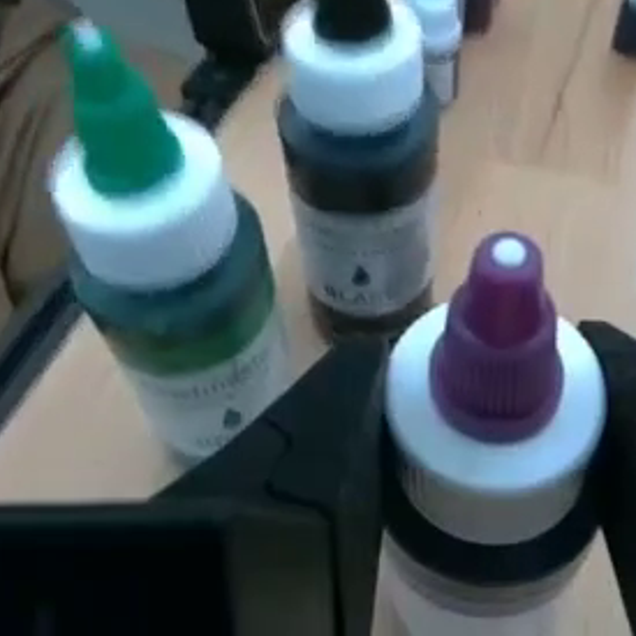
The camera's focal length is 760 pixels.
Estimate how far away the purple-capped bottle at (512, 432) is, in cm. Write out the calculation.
True size ≈ 2.4 cm
Opposite edges: (392, 432), (600, 432)
Size in pixels = 600 - 392 = 208 px
Depth = focal length × true size / size in pixels = 760 × 2.4 / 208 = 8.8 cm
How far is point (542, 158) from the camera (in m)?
0.260
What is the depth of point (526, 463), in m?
0.083
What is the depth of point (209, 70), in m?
0.287
